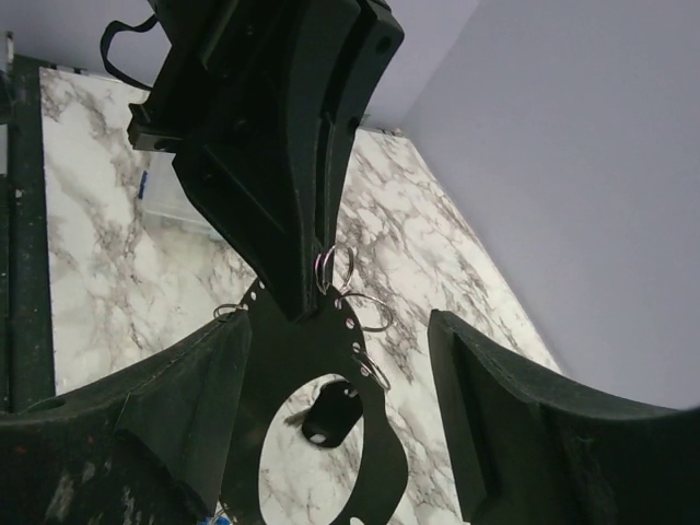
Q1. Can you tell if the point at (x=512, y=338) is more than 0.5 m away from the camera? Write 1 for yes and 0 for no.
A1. 1

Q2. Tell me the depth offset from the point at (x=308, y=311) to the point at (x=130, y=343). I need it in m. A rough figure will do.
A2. 0.24

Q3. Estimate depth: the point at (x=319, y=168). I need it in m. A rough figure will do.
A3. 0.17

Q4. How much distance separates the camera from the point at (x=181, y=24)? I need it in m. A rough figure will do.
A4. 0.16

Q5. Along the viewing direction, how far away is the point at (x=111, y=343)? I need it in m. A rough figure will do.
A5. 0.41

